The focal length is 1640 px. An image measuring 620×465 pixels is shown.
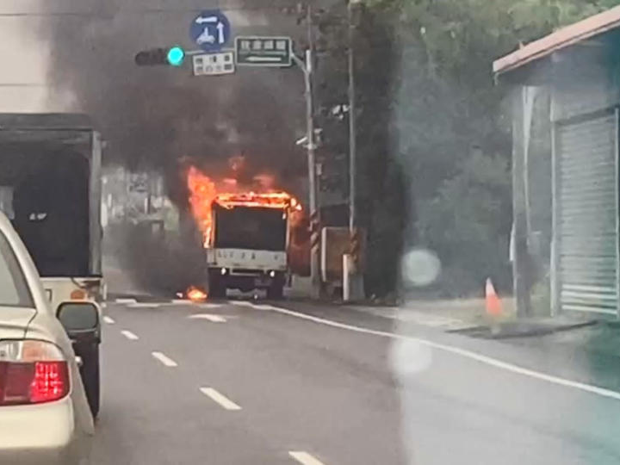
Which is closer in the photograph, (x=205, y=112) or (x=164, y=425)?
(x=164, y=425)

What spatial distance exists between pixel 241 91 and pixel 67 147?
3628 centimetres

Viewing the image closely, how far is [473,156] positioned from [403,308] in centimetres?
639

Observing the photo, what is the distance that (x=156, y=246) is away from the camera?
55.4 meters

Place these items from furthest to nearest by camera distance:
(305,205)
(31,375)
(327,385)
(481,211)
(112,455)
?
1. (305,205)
2. (481,211)
3. (327,385)
4. (112,455)
5. (31,375)

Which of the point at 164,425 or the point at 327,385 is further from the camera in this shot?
the point at 327,385

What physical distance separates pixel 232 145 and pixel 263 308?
18965mm

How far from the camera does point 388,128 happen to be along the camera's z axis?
38.4 m

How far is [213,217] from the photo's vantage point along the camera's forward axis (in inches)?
1605

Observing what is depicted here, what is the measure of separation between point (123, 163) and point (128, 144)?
1.95m

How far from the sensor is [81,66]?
5075 centimetres

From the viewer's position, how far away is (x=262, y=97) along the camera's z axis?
165ft

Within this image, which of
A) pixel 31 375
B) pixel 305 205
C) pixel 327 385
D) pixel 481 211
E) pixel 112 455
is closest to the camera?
pixel 31 375

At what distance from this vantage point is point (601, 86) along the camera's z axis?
24.7m

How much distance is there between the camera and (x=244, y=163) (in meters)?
50.4

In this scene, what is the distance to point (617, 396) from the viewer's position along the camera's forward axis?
14904mm

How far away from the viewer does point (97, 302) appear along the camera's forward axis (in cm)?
1323

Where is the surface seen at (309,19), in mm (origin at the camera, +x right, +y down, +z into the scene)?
(-11, -5270, 40500)

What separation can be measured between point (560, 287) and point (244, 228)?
49.5 ft

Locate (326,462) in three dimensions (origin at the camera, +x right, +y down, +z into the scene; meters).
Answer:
(0.11, 1.49, 10.60)

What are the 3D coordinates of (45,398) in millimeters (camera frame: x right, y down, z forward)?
(-983, 616, 6077)

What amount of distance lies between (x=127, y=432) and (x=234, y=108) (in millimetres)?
39304

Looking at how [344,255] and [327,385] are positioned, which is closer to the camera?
[327,385]
